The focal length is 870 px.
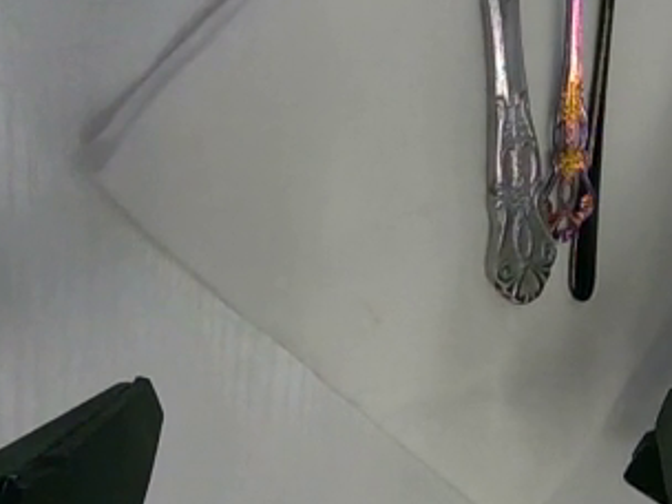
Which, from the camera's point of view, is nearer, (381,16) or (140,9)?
(140,9)

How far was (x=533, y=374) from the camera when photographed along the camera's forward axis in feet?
0.97

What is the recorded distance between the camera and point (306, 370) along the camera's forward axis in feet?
0.82

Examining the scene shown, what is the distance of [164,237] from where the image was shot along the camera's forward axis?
22.3 cm

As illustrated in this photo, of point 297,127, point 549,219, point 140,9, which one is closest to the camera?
point 140,9

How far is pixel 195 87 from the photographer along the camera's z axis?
219 mm

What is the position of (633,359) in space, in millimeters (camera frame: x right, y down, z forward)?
(113, 41, 320)

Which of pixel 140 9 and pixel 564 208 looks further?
pixel 564 208

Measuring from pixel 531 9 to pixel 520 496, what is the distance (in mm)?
168

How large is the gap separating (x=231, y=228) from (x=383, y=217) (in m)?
0.05

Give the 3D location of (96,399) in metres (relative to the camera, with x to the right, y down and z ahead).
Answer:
(-0.037, 0.023, 0.137)

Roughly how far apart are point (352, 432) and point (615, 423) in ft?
0.39

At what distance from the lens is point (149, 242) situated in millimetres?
222

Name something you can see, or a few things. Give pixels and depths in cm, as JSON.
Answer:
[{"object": "iridescent pink-gold utensil", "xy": [573, 14], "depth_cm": 26.6}, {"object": "thin square napkin", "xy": [359, 191], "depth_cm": 24.7}, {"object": "embossed handle", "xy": [507, 80], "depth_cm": 26.1}]

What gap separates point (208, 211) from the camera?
227 millimetres

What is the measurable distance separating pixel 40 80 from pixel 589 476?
0.776 feet

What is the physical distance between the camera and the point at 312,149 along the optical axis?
0.24 meters

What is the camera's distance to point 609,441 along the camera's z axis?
323 mm
